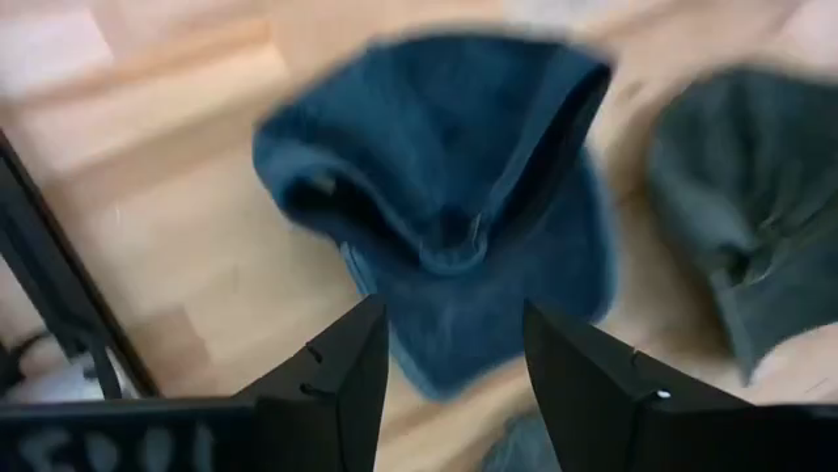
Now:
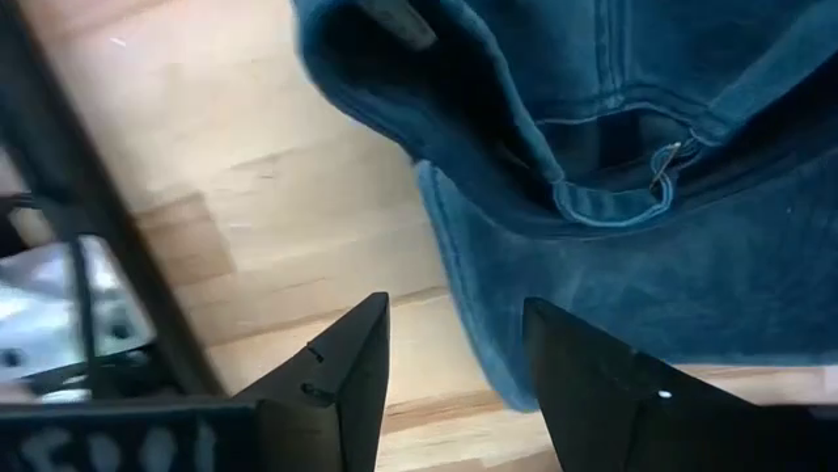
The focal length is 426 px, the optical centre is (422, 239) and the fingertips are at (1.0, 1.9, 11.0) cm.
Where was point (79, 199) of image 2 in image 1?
[95, 325]
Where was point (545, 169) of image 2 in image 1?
[412, 244]
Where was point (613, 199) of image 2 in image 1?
[459, 253]
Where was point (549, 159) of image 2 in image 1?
[412, 237]
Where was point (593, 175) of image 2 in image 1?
[445, 242]
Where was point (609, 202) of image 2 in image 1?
[457, 255]
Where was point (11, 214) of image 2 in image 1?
[31, 347]
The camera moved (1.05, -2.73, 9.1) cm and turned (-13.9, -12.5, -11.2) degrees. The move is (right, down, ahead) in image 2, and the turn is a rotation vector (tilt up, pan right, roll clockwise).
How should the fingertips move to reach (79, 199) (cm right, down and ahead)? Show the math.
In image 1: (95, 325)
Lens distortion: small
With the camera's turn undone = (95, 325) rotated by (13.9, 12.5, 11.2) degrees = (224, 168)
Shift in x = 224 - 79 = 145 px
Pixels from centre = 224 - 422 = -198 px
Depth = (focal length * move right - pixels from centre * move ahead) / shift = (426 * 1.05 - (-198) * 9.1) / 145 = (447.3 - (-1801.8)) / 145 = 2249.1 / 145 = 15.5 cm
Right of the camera: about -12.7 cm
Down from the camera: about -1.5 cm
Offset = (right, down, depth) - fingertips = (-12.7, -1.5, 15.5) - (1.0, 1.9, 11.0) = (-13.7, -3.4, 4.5) cm
Would the fingertips close on that exact spot? no
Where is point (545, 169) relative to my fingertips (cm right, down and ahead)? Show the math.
In image 1: (412, 244)
Lens distortion: small
With the camera's turn undone = (412, 244) rotated by (13.9, 12.5, 11.2) degrees = (517, 145)
Shift in x = 517 - 545 = -28 px
Pixels from centre = 517 - 422 = 95 px
Depth = (focal length * move right - pixels from centre * move ahead) / shift = (426 * 1.05 - 95 * 9.1) / (-28) = (447.3 - 864.5) / (-28) = -417.2 / (-28) = 14.9 cm
Right of the camera = (x - centre x) * depth / focal length = (545 - 422) * 14.9 / 426 = 4.3 cm
Down from the camera = (y - centre y) * depth / focal length = (169 - 239) * 14.9 / 426 = -2.4 cm
Offset = (right, down, depth) - fingertips = (4.3, -2.4, 14.9) - (1.0, 1.9, 11.0) = (3.3, -4.3, 3.9) cm
Would the fingertips close on that exact spot? no
